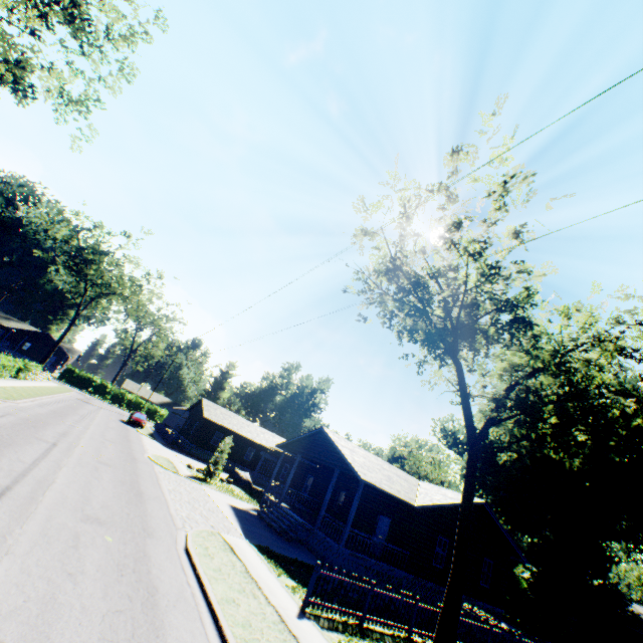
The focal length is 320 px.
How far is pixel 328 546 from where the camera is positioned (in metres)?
17.2

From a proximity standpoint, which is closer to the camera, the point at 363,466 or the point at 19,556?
the point at 19,556

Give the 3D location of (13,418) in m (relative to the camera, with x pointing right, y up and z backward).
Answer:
(-15.59, -4.91, -16.28)

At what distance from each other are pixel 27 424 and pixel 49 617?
15.5m

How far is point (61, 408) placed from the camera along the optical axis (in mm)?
27188

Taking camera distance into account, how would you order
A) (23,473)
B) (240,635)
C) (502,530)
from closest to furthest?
(240,635) < (23,473) < (502,530)

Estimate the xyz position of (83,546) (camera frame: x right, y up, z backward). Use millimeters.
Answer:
(-5684, -5372, -7691)

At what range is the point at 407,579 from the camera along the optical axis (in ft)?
60.2

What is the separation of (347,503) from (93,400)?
4556 cm

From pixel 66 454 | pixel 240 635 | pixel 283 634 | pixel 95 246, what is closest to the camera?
pixel 240 635

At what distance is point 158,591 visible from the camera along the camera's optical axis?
731cm

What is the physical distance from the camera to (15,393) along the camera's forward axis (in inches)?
914

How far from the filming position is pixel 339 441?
21469 millimetres

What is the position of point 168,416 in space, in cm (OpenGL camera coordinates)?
(-3619, -2243, -7594)

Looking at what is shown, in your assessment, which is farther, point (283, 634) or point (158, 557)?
point (158, 557)

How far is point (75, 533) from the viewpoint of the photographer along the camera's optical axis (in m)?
8.06

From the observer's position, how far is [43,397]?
1093 inches

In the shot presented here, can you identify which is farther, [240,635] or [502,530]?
[502,530]

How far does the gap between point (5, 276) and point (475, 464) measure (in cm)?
10766

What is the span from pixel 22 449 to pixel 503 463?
1456 inches

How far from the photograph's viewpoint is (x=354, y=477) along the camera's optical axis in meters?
20.5

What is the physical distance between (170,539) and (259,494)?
2370 cm

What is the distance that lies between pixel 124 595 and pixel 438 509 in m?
19.0
